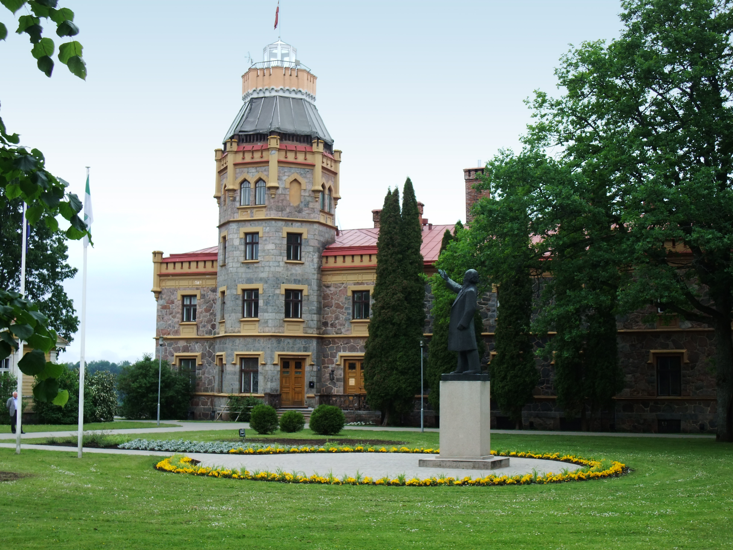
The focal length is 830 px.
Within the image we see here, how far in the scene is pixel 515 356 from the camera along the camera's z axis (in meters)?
33.2

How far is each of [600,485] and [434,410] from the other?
2220 centimetres

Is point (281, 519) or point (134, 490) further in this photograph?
point (134, 490)

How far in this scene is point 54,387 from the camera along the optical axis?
4138mm

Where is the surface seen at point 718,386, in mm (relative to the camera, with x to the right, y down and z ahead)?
(10878, 3443, 25554)

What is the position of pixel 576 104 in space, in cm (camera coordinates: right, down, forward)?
(682, -553, 2683)

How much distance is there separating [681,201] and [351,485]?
13.6 meters

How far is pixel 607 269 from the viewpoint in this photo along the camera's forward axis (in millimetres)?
24104

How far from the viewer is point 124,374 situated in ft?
127

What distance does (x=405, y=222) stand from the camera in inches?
1416

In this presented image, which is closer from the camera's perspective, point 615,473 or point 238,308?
point 615,473

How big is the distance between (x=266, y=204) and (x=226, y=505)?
28.3m

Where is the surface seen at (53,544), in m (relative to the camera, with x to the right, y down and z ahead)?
(-3.18, 2.74, 8.38)

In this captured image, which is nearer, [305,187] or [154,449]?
[154,449]

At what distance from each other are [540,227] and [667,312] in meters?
7.30

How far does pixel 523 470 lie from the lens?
15.9 m

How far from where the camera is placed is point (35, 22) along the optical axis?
408 cm

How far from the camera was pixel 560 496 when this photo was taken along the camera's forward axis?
40.1ft

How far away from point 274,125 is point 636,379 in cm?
2003

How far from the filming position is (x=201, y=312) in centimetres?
4103

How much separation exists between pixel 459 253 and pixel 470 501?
52.1 feet

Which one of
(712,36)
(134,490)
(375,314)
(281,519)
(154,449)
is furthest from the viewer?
(375,314)

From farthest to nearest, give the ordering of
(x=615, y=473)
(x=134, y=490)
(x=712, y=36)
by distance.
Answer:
(x=712, y=36) > (x=615, y=473) > (x=134, y=490)
